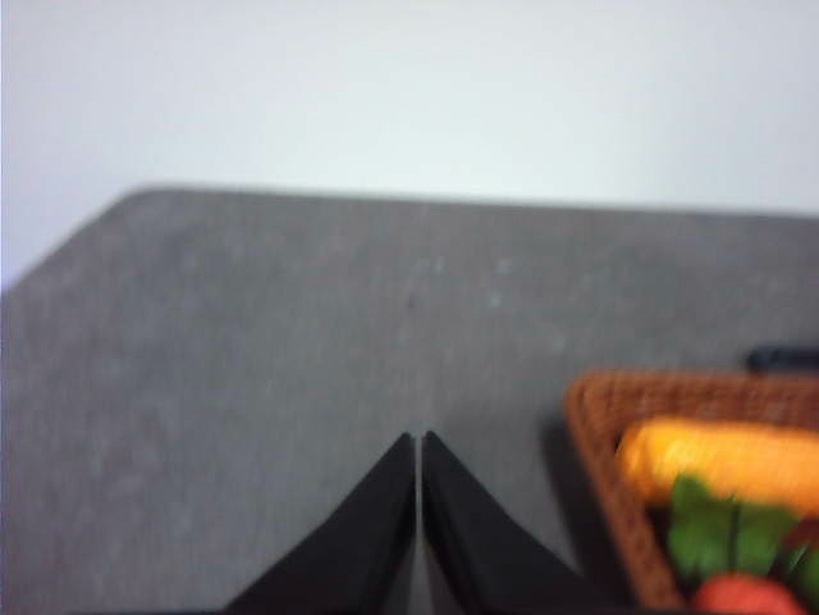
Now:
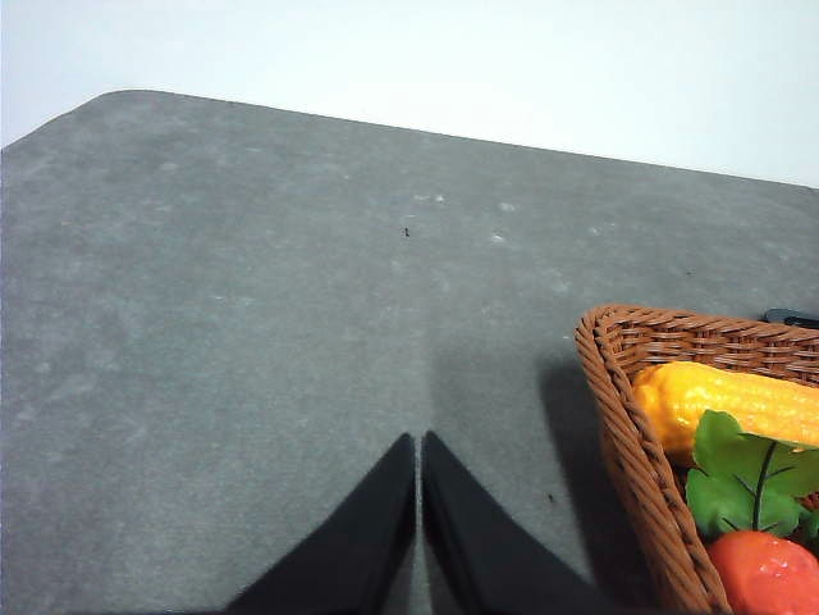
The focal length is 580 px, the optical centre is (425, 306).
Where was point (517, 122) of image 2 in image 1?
[507, 182]
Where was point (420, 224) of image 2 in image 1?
[422, 295]
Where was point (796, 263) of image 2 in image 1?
[783, 296]
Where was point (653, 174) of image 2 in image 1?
[641, 219]
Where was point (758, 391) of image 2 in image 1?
[734, 441]
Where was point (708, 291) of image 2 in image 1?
[697, 333]
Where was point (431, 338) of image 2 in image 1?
[439, 407]
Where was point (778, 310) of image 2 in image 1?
[766, 346]
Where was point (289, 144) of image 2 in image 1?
[298, 226]
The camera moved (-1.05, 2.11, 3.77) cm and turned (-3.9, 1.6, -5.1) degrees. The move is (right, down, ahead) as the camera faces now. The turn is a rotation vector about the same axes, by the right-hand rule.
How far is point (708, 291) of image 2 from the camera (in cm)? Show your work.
Match in image 1: (697, 333)
Lens distortion: small
Corrected for the turn = (697, 333) rotated by (3.9, -1.6, 5.1) degrees = (675, 316)
Shift in x = 675 − 708 = -33 px
Pixels from centre = 675 − 425 = 250 px
Depth = (focal length × move right − pixels from centre × move ahead) ÷ shift = (580 × (-1.05) − 250 × 3.77) ÷ (-33) = (-609 − 942.5) ÷ (-33) = -1551.5 ÷ (-33) = 47.0 cm
